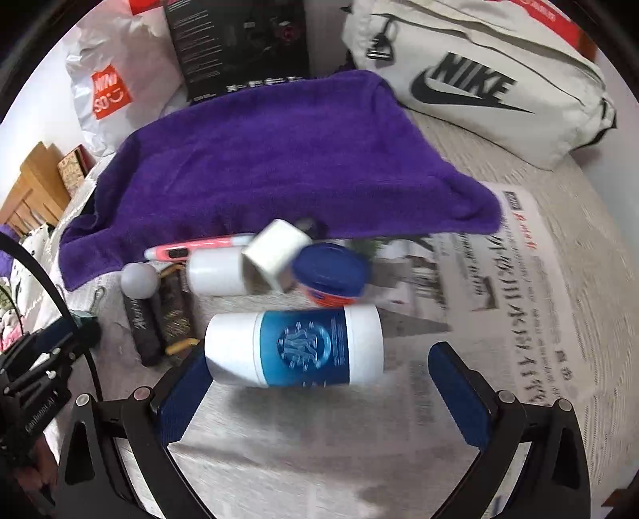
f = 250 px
Q: Tell me the distance between the camera and the white bottle at (215, 272). Answer in centimeters. Number only.
A: 12.1
Q: Tell me the distance between the camera and the white box at (276, 251). Answer in centimeters. Number only.
A: 12.4
Q: Tell me the distance between the camera and the spot at (187, 188). Answer in centimeters. Number only.
A: 18.9
Q: Tell me the distance between the camera and the blue-lidded jar at (331, 275). Answer in centimeters. Number only.
A: 11.0
Q: Tell me the distance between the camera and the spot at (311, 118). Answer in centimeters. Number only.
A: 23.2
Q: Tell me the distance between the camera and the spot at (445, 151). Answer in centimeters. Number only.
A: 20.3
Q: need distance the blue-lidded jar at (331, 275) to the white bottle at (215, 272)
Answer in centimeters. Number only.
A: 6.1
Q: Calculate the distance from the spot at (163, 173) to the white box at (276, 251). Answer in centimeters. Number only.
A: 19.5
